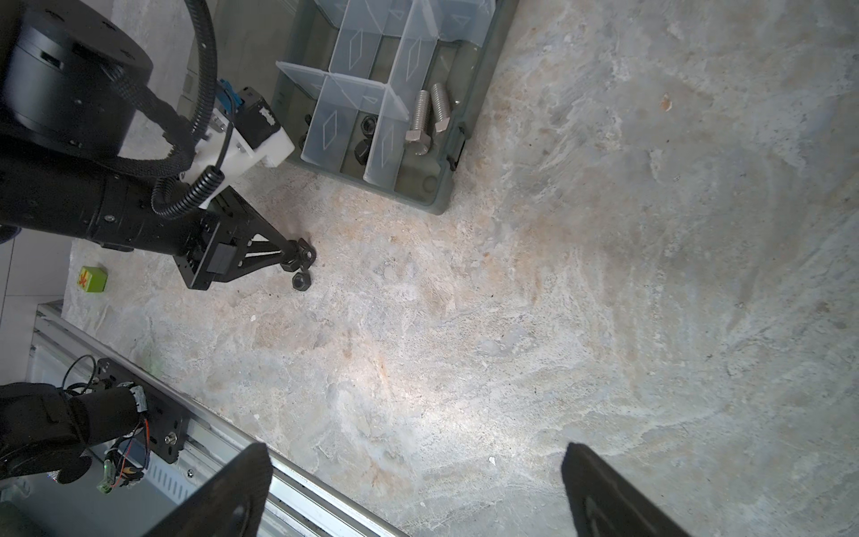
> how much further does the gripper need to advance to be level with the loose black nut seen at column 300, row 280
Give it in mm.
Still 248 mm.
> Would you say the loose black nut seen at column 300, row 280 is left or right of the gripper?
Left, no doubt.
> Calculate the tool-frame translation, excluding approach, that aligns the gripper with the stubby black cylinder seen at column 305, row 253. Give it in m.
To center the stubby black cylinder seen at column 305, row 253 on the tool axis, the gripper moves 0.120 m left and 0.032 m down.
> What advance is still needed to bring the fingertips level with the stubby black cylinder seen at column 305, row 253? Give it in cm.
I'd say 25.8 cm.
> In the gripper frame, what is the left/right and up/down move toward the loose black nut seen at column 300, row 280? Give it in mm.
The in-plane displacement from the gripper axis to the loose black nut seen at column 300, row 280 amounts to 126 mm left and 58 mm down.
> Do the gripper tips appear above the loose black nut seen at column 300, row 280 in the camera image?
No.
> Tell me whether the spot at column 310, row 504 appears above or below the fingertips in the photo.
The spot at column 310, row 504 appears below the fingertips in the photo.
